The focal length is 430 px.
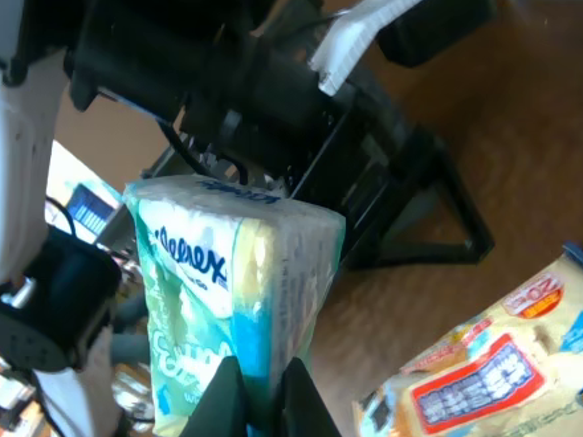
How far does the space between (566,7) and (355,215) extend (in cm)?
60.0

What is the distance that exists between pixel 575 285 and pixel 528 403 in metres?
0.084

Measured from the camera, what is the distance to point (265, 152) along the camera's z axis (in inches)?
7.81

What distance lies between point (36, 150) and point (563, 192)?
0.411 m

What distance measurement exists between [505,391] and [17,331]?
330 millimetres

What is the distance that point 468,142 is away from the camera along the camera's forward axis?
1.832ft

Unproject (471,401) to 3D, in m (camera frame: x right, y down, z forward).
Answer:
(0.116, 0.119, 0.286)

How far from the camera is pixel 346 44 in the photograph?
7.68 inches

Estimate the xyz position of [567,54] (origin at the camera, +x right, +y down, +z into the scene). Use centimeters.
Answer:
(31.6, -18.8, 51.6)

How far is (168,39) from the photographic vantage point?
17.6 cm

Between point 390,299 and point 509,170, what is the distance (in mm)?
183

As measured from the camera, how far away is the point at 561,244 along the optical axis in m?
0.355

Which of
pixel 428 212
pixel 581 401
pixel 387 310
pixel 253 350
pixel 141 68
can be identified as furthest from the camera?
pixel 428 212

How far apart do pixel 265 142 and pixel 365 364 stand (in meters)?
0.309

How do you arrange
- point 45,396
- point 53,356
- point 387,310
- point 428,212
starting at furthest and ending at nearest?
point 428,212 → point 387,310 → point 45,396 → point 53,356

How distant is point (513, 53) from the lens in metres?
0.618

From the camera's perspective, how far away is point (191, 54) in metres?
0.179

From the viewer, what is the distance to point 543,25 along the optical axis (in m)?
0.605

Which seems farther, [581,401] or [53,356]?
[53,356]

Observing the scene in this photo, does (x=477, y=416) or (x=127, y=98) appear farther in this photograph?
(x=477, y=416)

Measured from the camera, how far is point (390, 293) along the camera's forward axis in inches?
18.83

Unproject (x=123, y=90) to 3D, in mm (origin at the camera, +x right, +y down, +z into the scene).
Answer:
(-72, -55, 179)

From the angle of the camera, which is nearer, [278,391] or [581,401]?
[278,391]
